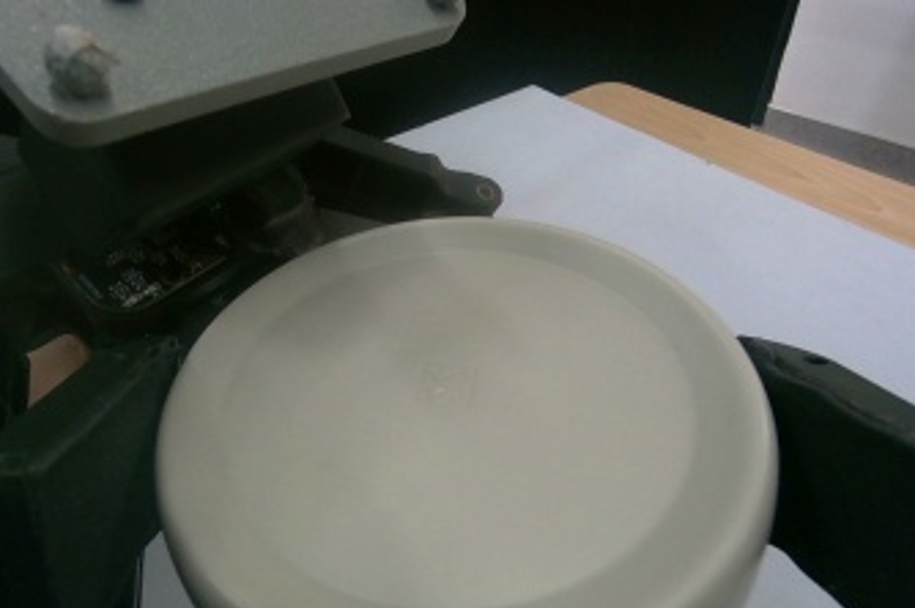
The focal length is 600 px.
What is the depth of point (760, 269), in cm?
34.1
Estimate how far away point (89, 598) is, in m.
0.063
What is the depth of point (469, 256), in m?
0.090
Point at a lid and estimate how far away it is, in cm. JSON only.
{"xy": [467, 458], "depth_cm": 6.8}
